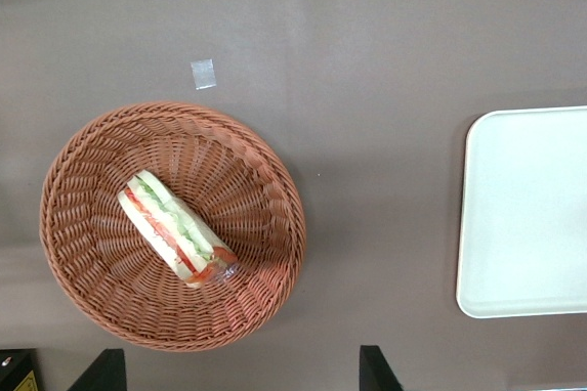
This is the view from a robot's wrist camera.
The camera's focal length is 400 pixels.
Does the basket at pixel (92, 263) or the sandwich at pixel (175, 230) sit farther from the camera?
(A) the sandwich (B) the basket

B

